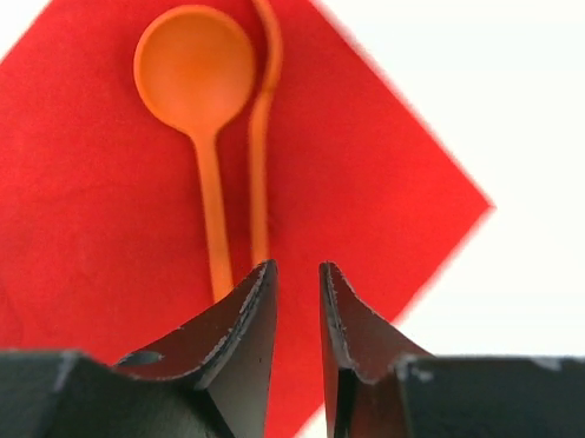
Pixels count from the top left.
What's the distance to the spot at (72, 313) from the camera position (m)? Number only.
0.189

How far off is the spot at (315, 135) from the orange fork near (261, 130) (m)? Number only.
0.024

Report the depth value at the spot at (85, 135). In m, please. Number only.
0.170

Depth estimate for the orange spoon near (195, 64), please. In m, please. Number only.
0.163

